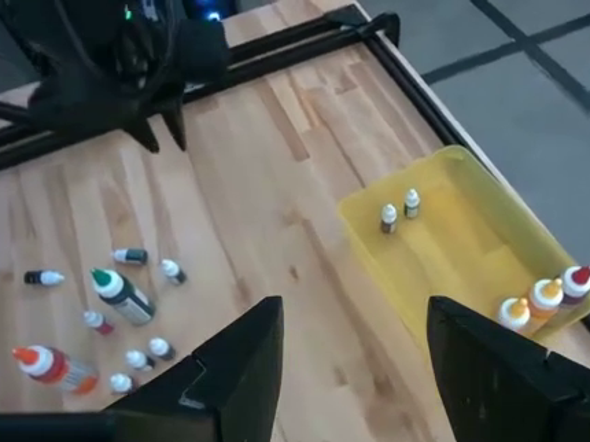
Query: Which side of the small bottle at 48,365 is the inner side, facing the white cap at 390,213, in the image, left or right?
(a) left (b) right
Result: b
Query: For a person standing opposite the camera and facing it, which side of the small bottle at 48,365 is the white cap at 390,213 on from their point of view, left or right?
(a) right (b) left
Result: b
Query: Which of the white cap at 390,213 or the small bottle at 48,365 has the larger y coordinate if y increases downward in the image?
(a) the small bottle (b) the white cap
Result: a
